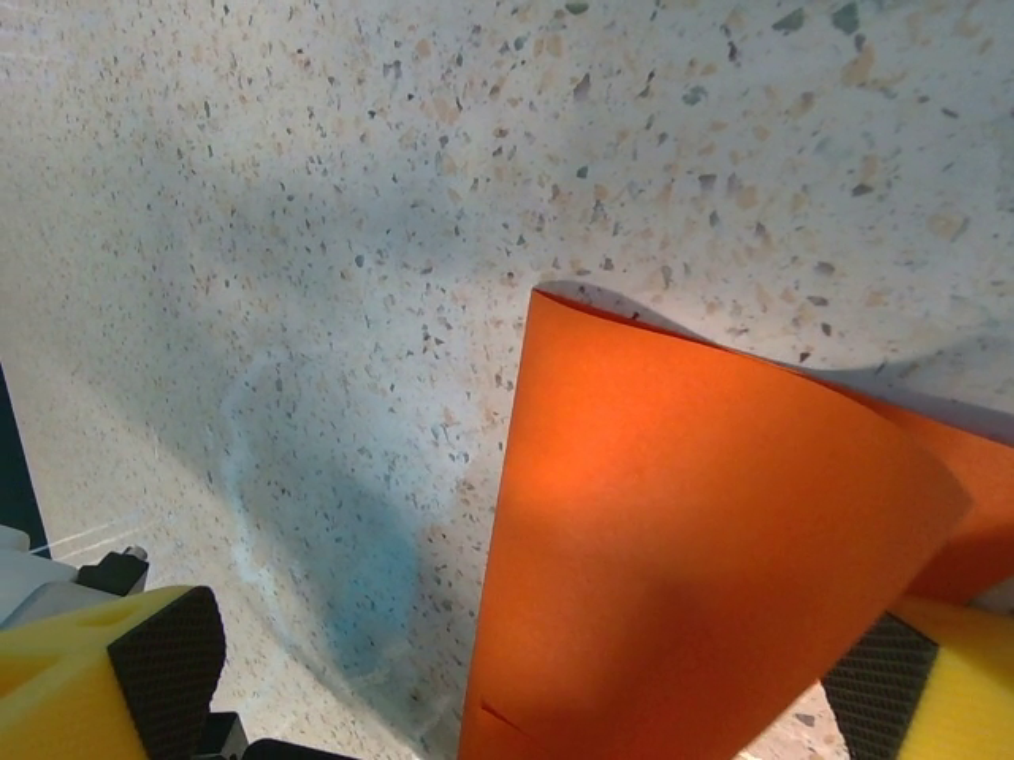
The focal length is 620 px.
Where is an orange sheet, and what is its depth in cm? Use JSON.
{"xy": [713, 515], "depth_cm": 9.8}
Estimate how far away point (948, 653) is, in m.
0.066
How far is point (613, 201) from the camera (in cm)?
10.1
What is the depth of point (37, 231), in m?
0.339
